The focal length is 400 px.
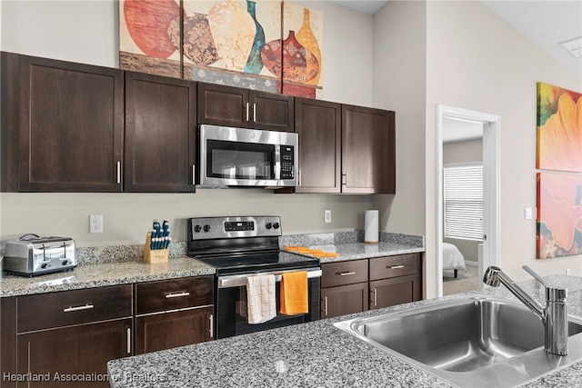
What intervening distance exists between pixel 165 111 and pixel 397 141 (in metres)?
2.06

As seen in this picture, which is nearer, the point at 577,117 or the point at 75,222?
the point at 75,222

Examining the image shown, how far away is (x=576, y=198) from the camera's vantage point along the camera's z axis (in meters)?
4.47

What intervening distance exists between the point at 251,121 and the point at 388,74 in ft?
5.15

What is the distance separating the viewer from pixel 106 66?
259 cm

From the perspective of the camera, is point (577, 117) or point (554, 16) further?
point (577, 117)

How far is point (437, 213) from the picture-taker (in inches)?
133

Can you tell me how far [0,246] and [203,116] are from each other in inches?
56.0

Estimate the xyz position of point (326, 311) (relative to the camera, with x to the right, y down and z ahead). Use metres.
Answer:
(0.26, 0.84, 2.84)

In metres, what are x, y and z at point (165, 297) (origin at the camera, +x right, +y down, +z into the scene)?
(-0.71, 0.58, 2.23)

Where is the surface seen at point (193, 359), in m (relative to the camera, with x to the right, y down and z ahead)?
(-0.26, 0.44, 1.04)

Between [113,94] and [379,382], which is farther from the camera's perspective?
[113,94]

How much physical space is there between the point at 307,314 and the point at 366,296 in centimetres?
59

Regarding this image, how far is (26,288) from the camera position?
1.88 meters

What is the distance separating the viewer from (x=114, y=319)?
2.09 metres

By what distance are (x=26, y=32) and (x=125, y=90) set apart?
685 mm

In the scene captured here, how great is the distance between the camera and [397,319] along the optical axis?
140 centimetres

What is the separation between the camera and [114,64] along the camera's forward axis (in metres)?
2.66

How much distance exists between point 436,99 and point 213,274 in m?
2.37

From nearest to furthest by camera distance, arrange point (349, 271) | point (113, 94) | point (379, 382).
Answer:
point (379, 382) → point (113, 94) → point (349, 271)

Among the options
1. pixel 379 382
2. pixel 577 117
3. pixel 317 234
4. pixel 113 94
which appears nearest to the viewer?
pixel 379 382

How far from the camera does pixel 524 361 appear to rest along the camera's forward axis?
3.49ft

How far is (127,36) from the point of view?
2.65 metres
